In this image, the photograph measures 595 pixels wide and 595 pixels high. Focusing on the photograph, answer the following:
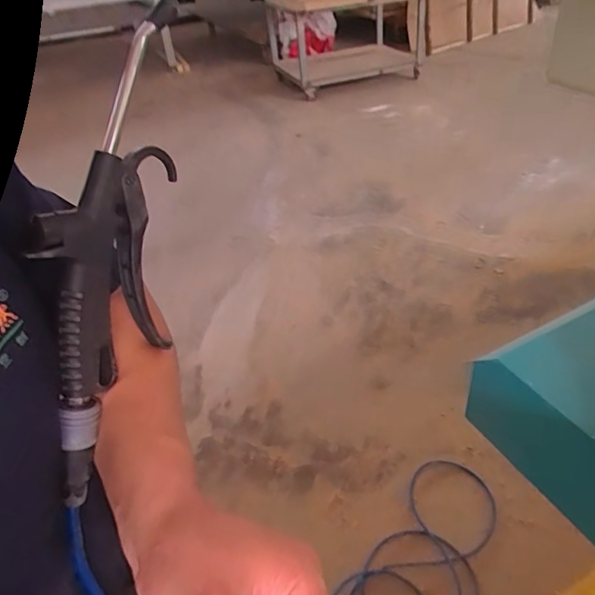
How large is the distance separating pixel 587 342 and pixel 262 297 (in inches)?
56.06

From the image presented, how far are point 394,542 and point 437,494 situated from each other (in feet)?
0.588

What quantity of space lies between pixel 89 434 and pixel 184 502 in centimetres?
9.4

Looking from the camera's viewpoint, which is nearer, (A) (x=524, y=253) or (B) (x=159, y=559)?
(B) (x=159, y=559)

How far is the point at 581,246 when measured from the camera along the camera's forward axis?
2008mm

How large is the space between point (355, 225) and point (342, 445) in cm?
108.7

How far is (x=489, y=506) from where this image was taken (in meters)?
1.381

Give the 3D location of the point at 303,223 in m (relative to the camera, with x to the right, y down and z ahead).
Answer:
(0.029, -0.355, 2.397)

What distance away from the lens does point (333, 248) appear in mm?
2264

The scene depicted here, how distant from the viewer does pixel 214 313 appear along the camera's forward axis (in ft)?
6.745

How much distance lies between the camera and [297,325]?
1957 millimetres

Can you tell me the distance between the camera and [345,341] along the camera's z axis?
6.009 feet

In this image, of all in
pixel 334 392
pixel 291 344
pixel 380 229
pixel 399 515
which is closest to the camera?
pixel 399 515

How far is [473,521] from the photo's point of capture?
4.423 ft

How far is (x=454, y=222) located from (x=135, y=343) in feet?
6.908

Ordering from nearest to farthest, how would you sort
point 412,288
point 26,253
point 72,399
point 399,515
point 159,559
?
point 159,559, point 26,253, point 72,399, point 399,515, point 412,288

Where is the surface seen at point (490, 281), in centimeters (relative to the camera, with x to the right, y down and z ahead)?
(78.0, -6.3, 199.5)

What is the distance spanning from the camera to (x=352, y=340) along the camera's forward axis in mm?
1835

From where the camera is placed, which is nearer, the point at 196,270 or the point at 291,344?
the point at 291,344

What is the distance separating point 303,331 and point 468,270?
0.744 meters

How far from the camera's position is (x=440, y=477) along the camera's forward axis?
145.9 cm

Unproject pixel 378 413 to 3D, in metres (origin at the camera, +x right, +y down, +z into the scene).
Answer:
(0.258, 0.369, 1.611)
